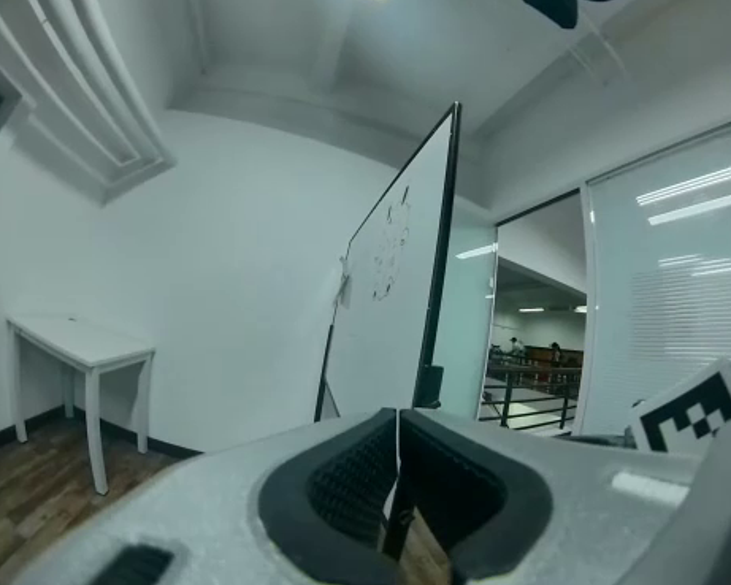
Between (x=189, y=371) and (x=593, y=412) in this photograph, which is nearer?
(x=593, y=412)

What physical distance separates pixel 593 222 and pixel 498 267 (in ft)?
3.393

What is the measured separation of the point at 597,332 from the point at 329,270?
1.786 meters

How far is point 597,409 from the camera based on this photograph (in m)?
0.896

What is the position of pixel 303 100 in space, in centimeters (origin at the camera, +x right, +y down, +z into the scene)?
(-62.4, -179.3, 190.0)

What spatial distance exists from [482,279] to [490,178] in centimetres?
121.3

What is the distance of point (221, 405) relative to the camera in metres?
1.438

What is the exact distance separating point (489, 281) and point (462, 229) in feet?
1.799

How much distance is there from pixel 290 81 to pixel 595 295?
309.4 centimetres

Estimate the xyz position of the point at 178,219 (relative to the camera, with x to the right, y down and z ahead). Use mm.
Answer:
(-1339, -512, 1475)

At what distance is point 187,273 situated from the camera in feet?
4.805

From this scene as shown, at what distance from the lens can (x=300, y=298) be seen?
5.358 ft

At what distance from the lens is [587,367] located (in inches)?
40.08

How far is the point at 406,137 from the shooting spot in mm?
2127

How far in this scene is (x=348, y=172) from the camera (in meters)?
1.824

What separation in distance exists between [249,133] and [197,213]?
758 mm

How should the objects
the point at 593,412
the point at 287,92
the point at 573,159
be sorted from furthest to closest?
the point at 287,92
the point at 573,159
the point at 593,412

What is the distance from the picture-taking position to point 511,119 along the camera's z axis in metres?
2.064

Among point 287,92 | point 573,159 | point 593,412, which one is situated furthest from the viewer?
point 287,92

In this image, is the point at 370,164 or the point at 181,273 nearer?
the point at 181,273

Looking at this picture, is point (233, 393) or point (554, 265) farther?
point (554, 265)

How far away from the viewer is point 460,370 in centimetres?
185.9

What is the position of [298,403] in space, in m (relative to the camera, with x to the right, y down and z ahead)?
(-0.471, 0.761, 1.559)
